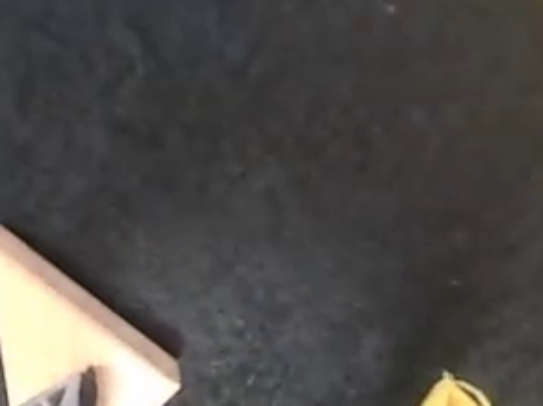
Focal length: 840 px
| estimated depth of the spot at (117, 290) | 12 cm |
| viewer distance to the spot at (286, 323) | 12 cm |
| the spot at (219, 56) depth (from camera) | 11 cm |
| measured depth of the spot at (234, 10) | 11 cm |
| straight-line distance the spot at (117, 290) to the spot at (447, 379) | 5 cm |
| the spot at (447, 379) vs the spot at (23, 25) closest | The spot at (23, 25) |
